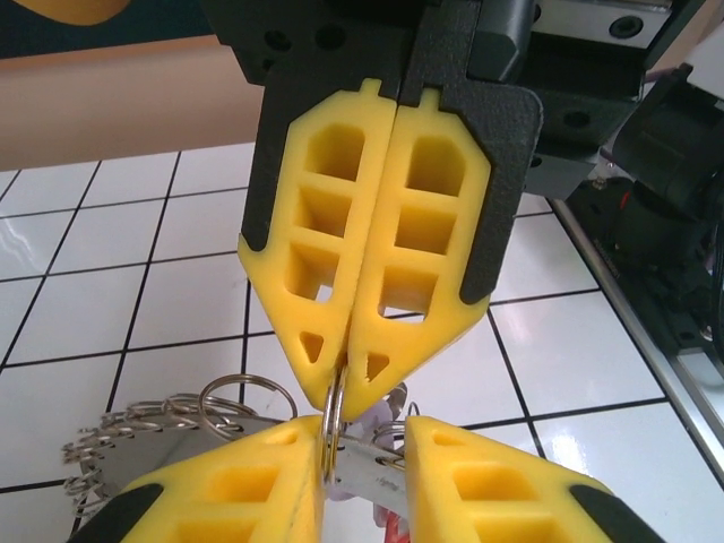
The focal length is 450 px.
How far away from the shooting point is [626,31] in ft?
0.309

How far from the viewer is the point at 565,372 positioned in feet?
1.070

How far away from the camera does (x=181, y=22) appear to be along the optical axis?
1.666 feet

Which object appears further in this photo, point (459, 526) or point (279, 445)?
point (279, 445)

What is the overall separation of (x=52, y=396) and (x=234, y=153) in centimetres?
33.0

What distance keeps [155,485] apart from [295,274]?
0.046 m

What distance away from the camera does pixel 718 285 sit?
313mm

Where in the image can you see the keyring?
[329, 434]

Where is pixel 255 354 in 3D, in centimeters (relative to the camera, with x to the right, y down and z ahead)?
(-8.3, 6.4, 35.4)

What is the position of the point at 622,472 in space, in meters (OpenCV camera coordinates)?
(0.165, 0.125, 0.279)

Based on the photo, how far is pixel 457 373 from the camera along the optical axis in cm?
33.1

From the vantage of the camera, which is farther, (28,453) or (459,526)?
(28,453)

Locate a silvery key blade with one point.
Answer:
(372, 466)

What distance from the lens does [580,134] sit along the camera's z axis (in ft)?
0.380

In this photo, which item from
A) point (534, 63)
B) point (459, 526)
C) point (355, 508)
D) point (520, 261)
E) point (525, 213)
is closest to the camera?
point (459, 526)

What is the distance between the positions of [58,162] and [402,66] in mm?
683

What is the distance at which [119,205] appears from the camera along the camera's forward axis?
49.3cm

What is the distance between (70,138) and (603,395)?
2.215 ft

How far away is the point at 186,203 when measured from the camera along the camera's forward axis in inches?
19.24
